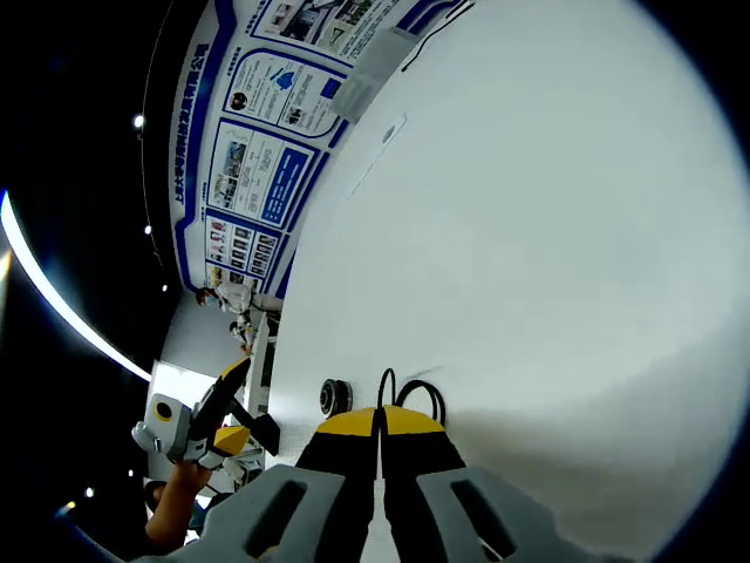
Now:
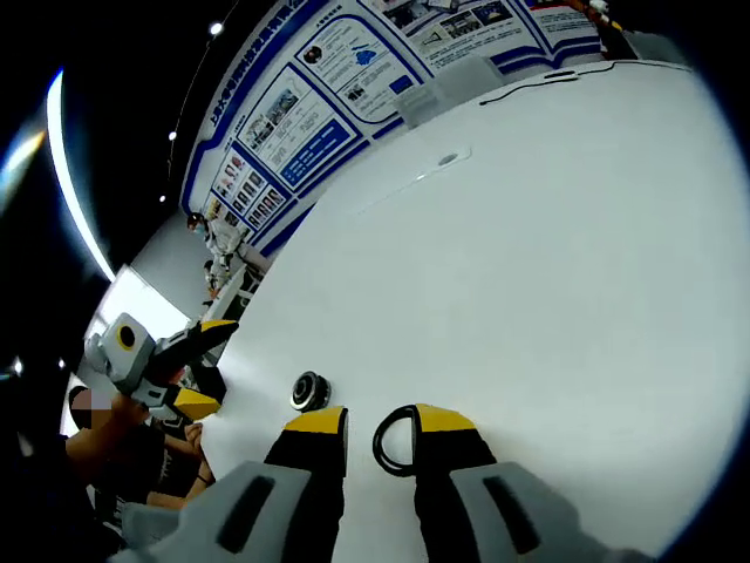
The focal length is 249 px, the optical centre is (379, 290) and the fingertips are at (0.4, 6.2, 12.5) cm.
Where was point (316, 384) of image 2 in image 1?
[335, 389]
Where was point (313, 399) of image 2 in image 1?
[336, 404]
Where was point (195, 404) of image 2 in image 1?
[229, 436]
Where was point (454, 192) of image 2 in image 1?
[402, 160]
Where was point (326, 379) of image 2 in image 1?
[345, 381]
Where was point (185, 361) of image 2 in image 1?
[222, 413]
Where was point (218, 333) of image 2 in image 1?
[238, 374]
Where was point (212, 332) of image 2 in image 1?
[232, 376]
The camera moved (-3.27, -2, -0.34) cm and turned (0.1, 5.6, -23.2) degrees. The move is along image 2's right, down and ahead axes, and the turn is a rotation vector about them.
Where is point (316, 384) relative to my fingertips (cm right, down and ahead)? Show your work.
Same point in image 1: (335, 389)
Lens distortion: small
Corrected for the turn = (335, 389) rotated by (-0.1, -5.6, 23.2) degrees = (273, 361)
Shift in x = 273 - 316 = -43 px
Pixels from centre = 273 - 379 = -106 px
Depth = (focal length * move right - pixels from centre * move ahead) / shift = (249 * (-3.27) - (-106) * (-0.34)) / (-43) = (-814.23 - 36.04) / (-43) = -850.27 / (-43) = 19.8 cm
Right of the camera ~ -5.4 cm
Down from the camera ~ 8.1 cm
Offset = (right, down, depth) - fingertips = (-5.4, 8.1, 19.8) - (0.4, 6.2, 12.5) = (-5.8, 1.9, 7.3) cm
Between the fingers? no
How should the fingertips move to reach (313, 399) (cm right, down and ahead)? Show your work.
Same point in image 1: (336, 404)
Lens distortion: small
Corrected for the turn = (336, 404) rotated by (-0.1, -5.6, 23.2) degrees = (268, 376)
Shift in x = 268 - 313 = -45 px
Pixels from centre = 268 - 379 = -111 px
Depth = (focal length * move right - pixels from centre * move ahead) / shift = (249 * (-3.27) - (-111) * (-0.34)) / (-45) = (-814.23 - 37.74) / (-45) = -851.97 / (-45) = 18.9 cm
Right of the camera ~ -5.6 cm
Down from the camera ~ 9.1 cm
Offset = (right, down, depth) - fingertips = (-5.6, 9.1, 18.9) - (0.4, 6.2, 12.5) = (-6.0, 2.9, 6.4) cm
Between the fingers? no
